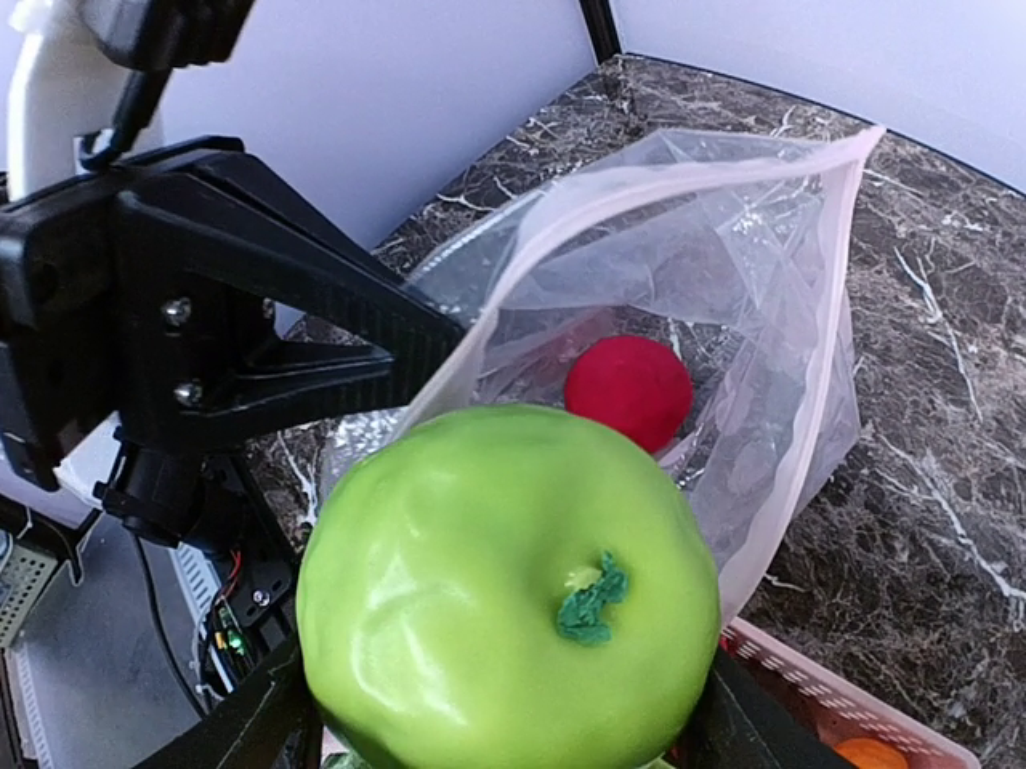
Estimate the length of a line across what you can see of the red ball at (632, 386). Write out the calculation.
Physical size ~ 7.8 cm
Opposite edges: (578, 359), (686, 414)
Size in pixels = sqrt((686 - 578)**2 + (414 - 359)**2) = 121 px
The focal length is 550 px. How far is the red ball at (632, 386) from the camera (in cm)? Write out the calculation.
Depth = focal length * physical size / size in pixels = 550 * 7.8 / 121 = 35.5 cm
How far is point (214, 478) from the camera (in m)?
0.49
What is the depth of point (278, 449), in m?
0.49
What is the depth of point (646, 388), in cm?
32.5
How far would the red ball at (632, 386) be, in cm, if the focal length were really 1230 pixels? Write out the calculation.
Depth = focal length * physical size / size in pixels = 1230 * 7.8 / 121 = 79.3 cm
